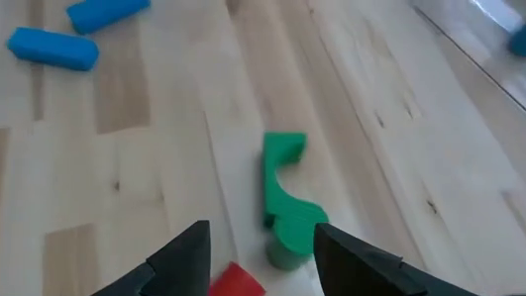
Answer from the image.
When the green block at pixel x=293, y=214 is spotted before the curved blue block at pixel x=60, y=49 during a straight side-to-side glance across the photo, toward which side, left or right, is the glance moving?
a) right
b) left
b)
Would it be a mistake to say the curved blue block at pixel x=60, y=49 is farther from the camera than the green block at pixel x=293, y=214?
a) yes
b) no
b)
Which way, rightward or leftward in the camera's view, must the curved blue block at pixel x=60, y=49 be slid to knock into the green block at pixel x=293, y=214?
a) leftward
b) rightward
b)
A rangefinder aimed at the green block at pixel x=293, y=214 accidentally measured the curved blue block at pixel x=60, y=49 instead. Is the resulting reading for the green block at pixel x=293, y=214 too low or too high?
a) too low
b) too high
b)
